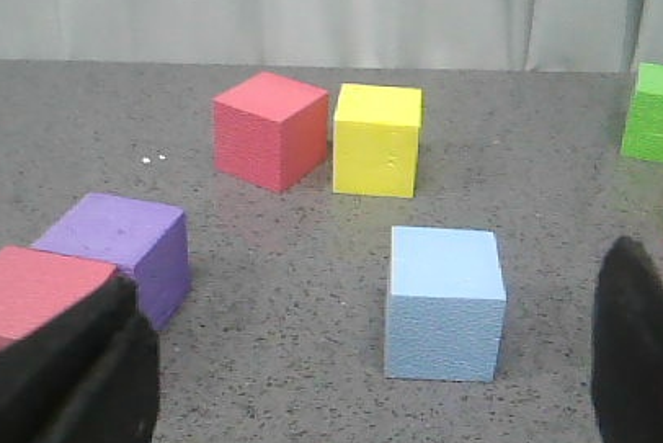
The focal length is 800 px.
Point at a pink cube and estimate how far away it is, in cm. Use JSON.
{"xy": [270, 118], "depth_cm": 55.5}
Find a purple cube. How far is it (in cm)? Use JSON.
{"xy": [139, 236], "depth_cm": 43.1}
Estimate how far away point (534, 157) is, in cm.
64.9
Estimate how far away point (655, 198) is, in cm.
60.9
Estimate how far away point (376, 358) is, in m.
0.446
